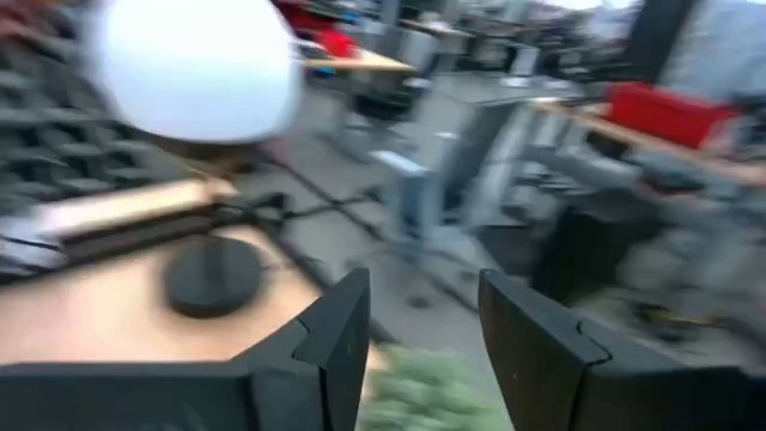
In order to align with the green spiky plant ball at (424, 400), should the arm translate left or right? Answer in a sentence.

From the hand's current position, the green spiky plant ball at (424, 400) is to the right.

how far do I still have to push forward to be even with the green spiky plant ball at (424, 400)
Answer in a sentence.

The fingertips would draw even with the green spiky plant ball at (424, 400) after a forward move of 14.4 centimetres.

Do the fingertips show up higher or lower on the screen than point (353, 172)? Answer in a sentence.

The fingertips are lower in the picture.

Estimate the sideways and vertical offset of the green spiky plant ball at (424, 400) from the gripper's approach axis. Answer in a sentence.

To line the gripper up with the green spiky plant ball at (424, 400) in its own frame, it should move 2.1 centimetres right and 19.2 centimetres down.

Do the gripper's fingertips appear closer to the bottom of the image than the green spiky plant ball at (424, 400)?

No.

